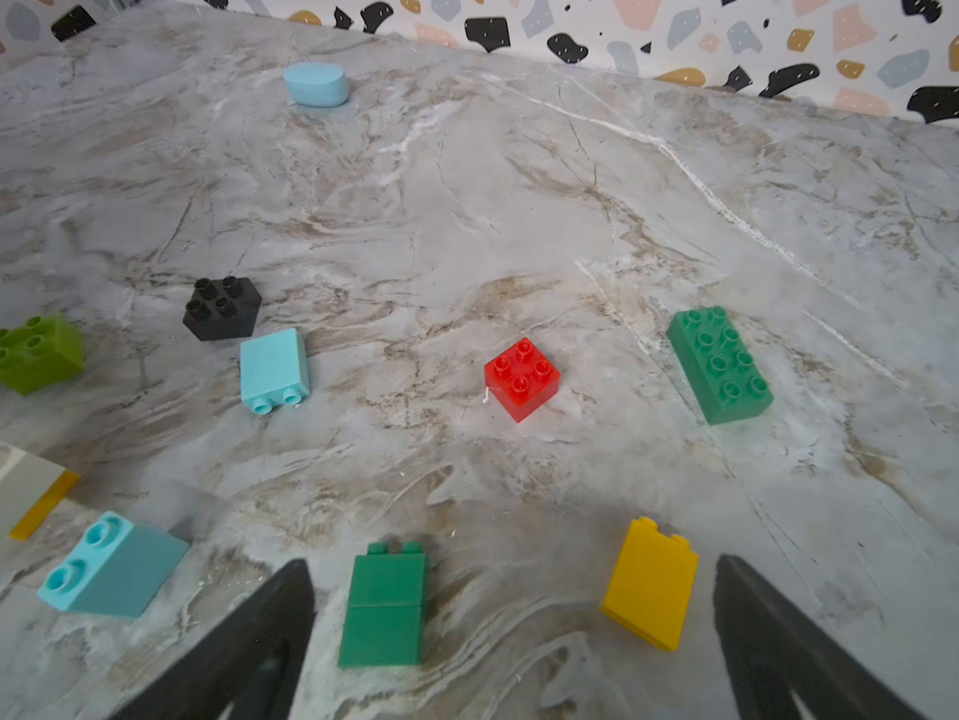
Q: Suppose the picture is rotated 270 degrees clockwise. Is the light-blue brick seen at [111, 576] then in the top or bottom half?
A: Bottom
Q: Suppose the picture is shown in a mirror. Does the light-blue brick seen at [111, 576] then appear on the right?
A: Yes
